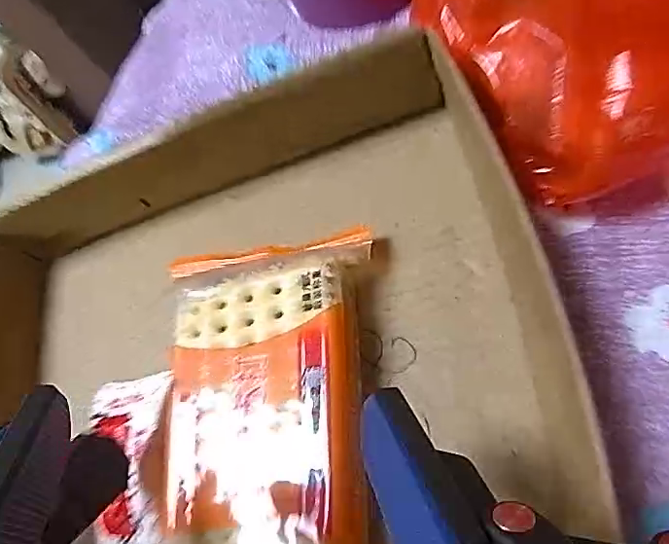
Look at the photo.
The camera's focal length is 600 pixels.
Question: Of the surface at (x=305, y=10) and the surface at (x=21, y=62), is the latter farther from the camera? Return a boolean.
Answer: true

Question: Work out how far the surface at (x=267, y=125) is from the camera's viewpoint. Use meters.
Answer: 0.213 metres

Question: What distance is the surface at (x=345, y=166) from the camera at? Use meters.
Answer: 0.221 metres

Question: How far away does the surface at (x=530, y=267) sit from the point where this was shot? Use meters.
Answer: 0.154 metres

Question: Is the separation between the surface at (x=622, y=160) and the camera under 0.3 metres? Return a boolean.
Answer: true

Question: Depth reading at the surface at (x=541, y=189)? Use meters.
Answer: 0.179 metres

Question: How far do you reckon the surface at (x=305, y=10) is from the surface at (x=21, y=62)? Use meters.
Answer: 1.341 metres

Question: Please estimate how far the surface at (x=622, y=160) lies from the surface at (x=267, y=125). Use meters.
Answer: 0.124 metres

